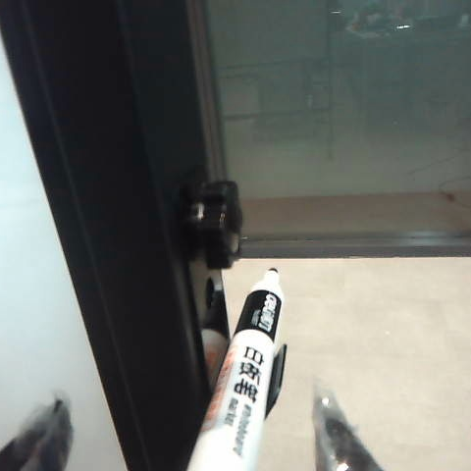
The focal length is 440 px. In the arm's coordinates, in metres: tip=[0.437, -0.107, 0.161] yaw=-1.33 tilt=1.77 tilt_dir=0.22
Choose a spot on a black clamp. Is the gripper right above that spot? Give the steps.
Black clamp: pixel (214, 221)
Going straight down, the gripper lands at: (197, 454)
Error right in the picture ≈ 0.007 m
Error up in the picture ≈ 0.023 m
Picture right, in the arm's axes = (cos(yaw), sin(yaw)) = (cos(-1.33), sin(-1.33)) = (0.238, -0.971)
Picture up, in the arm's axes = (-sin(yaw), cos(yaw)) = (0.971, 0.238)
Move = error right * picture right + error up * picture up = 0.007 * (0.238, -0.971) + 0.023 * (0.971, 0.238) = (0.024, -0.001) m
New position = tip + move = (0.437, -0.107) + (0.024, -0.001) = (0.461, -0.108) m
Length of the move = sqrt(0.024^2 + (-0.001)^2) = 0.024 m
Lined up (within 0.02 m)? 0.024 >= 0.02, so no
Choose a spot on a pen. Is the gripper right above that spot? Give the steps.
Pen: pixel (242, 388)
Going straight down, the gripper lands at: (197, 454)
Error right in the picture ≈ 0.010 m
Error up in the picture ≈ 0.021 m
Picture right, in the arm's axes = (cos(yaw), sin(yaw)) = (cos(-1.33), sin(-1.33)) = (0.238, -0.971)
Picture up, in the arm's axes = (-sin(yaw), cos(yaw)) = (0.971, 0.238)
Move = error right * picture right + error up * picture up = 0.010 * (0.238, -0.971) + 0.021 * (0.971, 0.238) = (0.023, -0.005) m
New position = tip + move = (0.437, -0.107) + (0.023, -0.005) = (0.460, -0.112) m
Length of the move = sqrt(0.023^2 + (-0.005)^2) = 0.024 m
Lined up (within 0.02 m)? 0.024 >= 0.02, so no
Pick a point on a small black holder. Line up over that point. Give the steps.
Small black holder: pixel (275, 378)
Going straight down, the gripper lands at: (197, 454)
Error right in the picture ≈ 0.019 m
Error up in the picture ≈ 0.031 m
Picture right, in the arm's axes = (cos(yaw), sin(yaw)) = (cos(-1.33), sin(-1.33)) = (0.238, -0.971)
Picture up, in the arm's axes = (-sin(yaw), cos(yaw)) = (0.971, 0.238)
Move = error right * picture right + error up * picture up = 0.019 * (0.238, -0.971) + 0.031 * (0.971, 0.238) = (0.035, -0.011) m
New position = tip + move = (0.437, -0.107) + (0.035, -0.011) = (0.472, -0.118) m
Length of the move = sqrt(0.035^2 + (-0.011)^2) = 0.037 m
Already lined up (within 0.02 m)? 0.037 >= 0.02, so no
